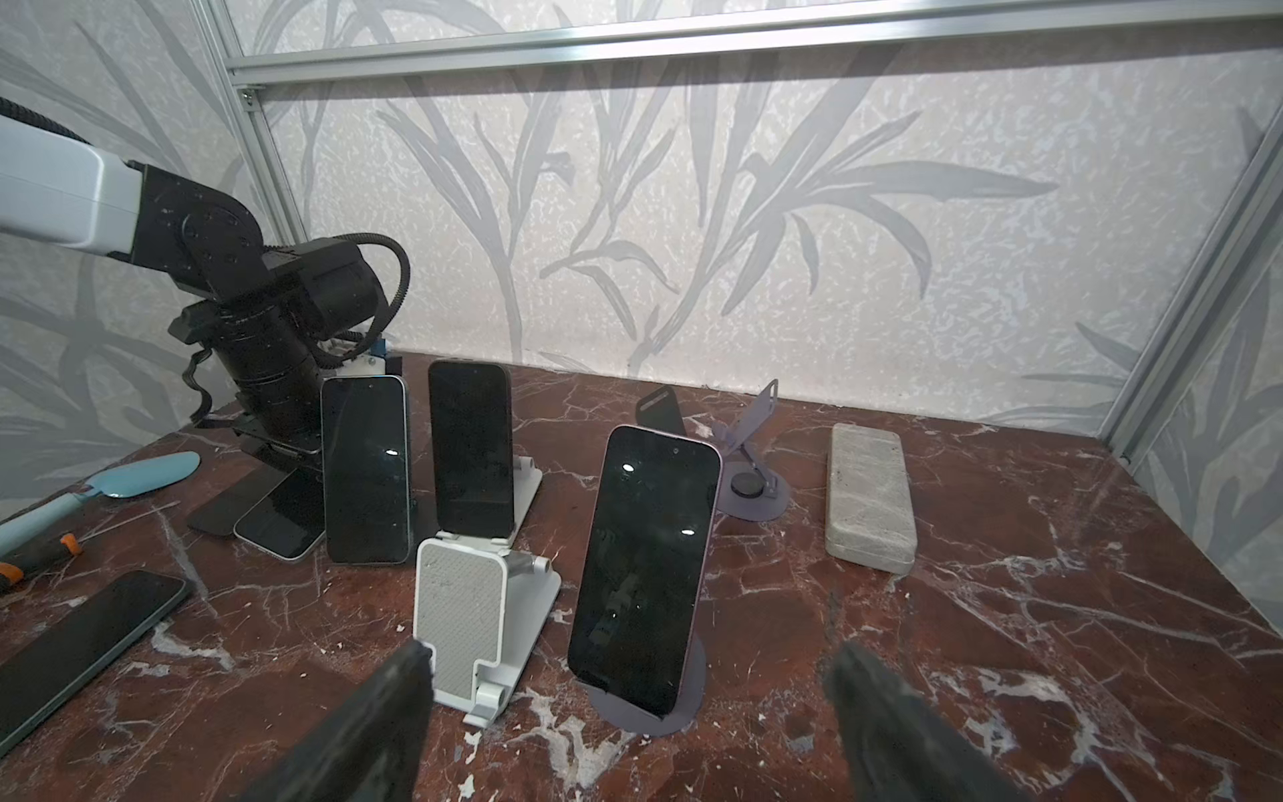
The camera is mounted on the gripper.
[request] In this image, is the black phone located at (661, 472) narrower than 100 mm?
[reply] yes
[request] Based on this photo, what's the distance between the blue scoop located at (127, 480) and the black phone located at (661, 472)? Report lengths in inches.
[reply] about 23.7 in
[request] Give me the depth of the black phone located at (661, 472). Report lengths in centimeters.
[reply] about 26.1 cm
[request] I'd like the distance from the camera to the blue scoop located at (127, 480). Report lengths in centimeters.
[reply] about 48.3 cm
